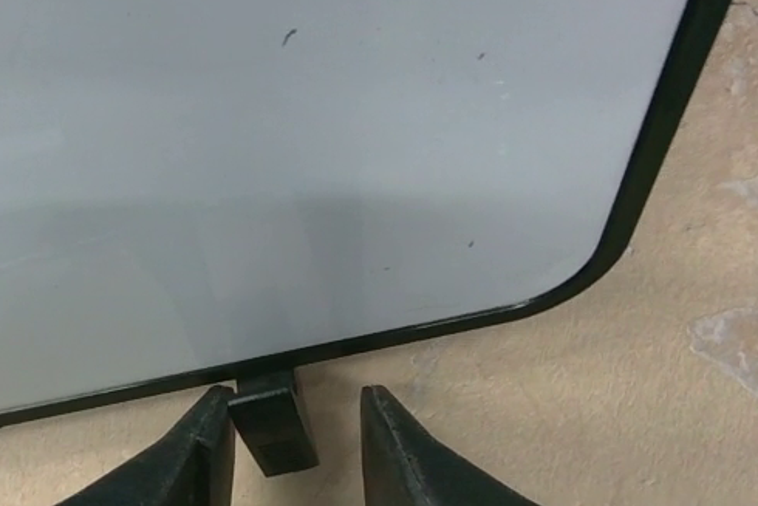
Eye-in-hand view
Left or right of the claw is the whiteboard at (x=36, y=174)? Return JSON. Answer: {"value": "left"}
